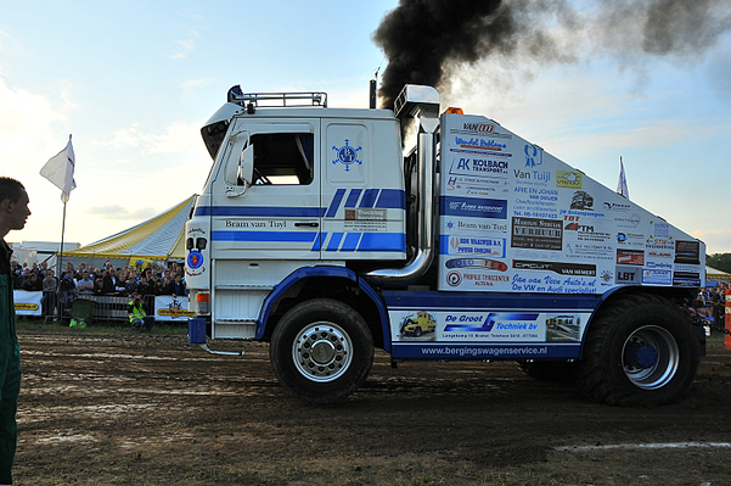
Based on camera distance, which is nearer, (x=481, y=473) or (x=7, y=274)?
(x=7, y=274)

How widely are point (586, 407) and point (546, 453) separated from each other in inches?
82.2

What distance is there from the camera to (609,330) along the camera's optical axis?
20.4 feet

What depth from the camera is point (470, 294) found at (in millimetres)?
6106

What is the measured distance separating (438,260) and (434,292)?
0.40 m

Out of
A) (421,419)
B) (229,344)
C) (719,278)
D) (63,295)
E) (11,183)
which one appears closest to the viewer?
(11,183)

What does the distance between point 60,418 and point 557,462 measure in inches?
191

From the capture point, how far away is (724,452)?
14.9 ft

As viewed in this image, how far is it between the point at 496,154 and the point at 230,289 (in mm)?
3602

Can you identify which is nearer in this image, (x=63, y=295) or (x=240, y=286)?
(x=240, y=286)

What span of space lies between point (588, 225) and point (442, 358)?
250 cm

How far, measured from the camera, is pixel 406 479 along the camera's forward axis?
3743mm

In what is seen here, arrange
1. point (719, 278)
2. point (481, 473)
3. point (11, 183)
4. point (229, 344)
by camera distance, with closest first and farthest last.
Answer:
1. point (11, 183)
2. point (481, 473)
3. point (229, 344)
4. point (719, 278)

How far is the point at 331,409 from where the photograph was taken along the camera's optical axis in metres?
5.68

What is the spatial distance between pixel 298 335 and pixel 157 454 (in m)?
1.93

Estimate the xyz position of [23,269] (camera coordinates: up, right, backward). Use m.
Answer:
(-0.86, -11.00, -15.91)

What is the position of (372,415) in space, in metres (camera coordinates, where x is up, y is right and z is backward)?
(-1.91, 0.08, -5.51)

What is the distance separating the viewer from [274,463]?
13.2 feet

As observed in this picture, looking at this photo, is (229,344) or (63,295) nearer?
(229,344)

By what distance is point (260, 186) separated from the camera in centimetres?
586

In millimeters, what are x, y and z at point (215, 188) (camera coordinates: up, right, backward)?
(648, -1770, -5889)

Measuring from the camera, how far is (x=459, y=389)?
280 inches

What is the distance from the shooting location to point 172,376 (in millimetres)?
7295
